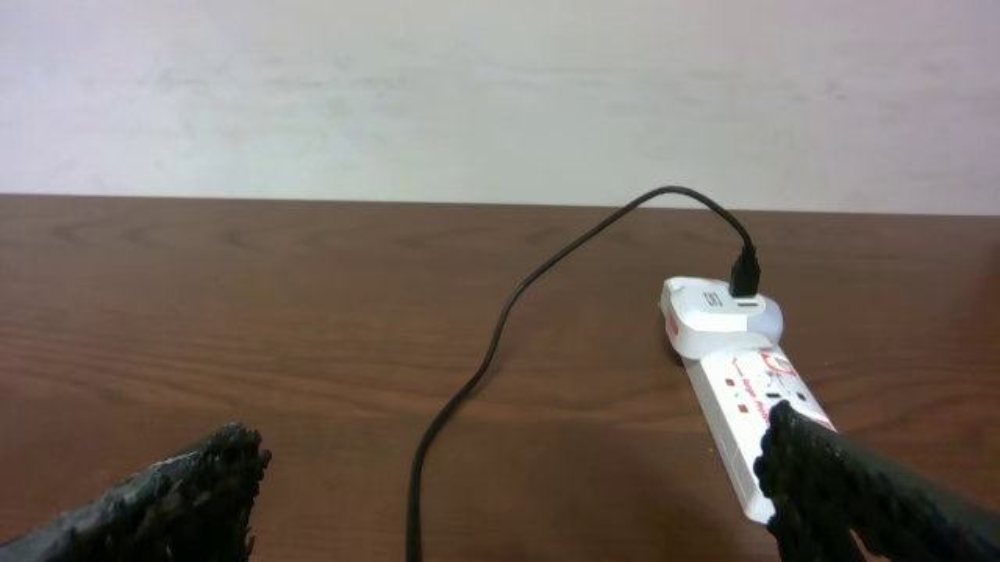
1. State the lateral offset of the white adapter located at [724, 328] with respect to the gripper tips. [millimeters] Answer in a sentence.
The lateral move that lines the hand up with the white adapter located at [724, 328] is 146 mm right.
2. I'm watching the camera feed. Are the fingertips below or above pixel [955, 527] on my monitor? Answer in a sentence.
The fingertips appear above pixel [955, 527] in the frame.
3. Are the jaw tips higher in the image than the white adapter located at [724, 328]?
No.
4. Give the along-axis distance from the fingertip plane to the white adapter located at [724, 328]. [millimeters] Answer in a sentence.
The fingertips would draw even with the white adapter located at [724, 328] after a forward move of 212 mm.
